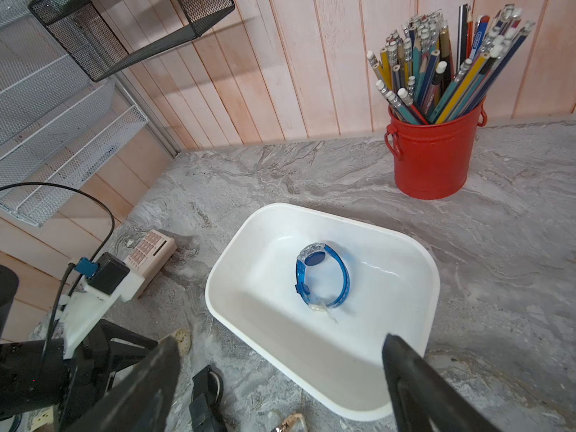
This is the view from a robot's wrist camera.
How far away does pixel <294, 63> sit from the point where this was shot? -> 48 centimeters
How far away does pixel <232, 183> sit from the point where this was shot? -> 57 centimeters
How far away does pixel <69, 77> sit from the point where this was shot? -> 53 centimeters
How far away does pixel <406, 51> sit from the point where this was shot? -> 24 centimeters
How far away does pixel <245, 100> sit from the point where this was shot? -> 58 centimeters
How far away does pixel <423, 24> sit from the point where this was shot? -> 24 centimeters
